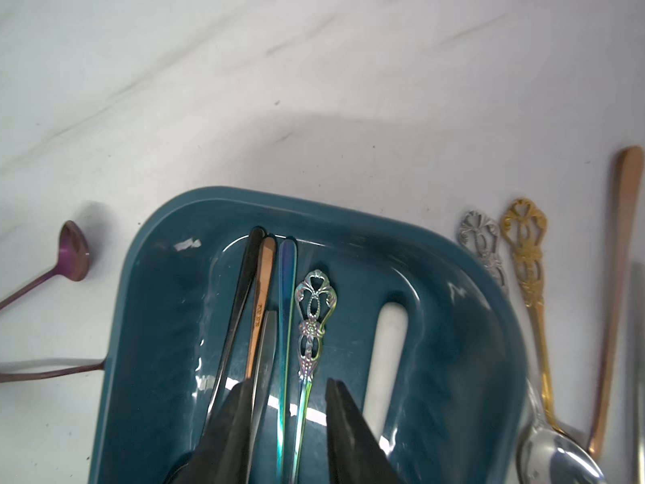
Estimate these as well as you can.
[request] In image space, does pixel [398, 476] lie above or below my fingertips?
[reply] below
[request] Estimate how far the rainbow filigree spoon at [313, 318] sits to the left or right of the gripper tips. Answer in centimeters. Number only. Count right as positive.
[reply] 1.4
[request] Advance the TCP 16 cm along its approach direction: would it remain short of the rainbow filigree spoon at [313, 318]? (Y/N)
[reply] N
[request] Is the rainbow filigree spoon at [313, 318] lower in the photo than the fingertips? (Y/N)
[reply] N
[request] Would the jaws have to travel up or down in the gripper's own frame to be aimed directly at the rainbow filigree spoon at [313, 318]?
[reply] down
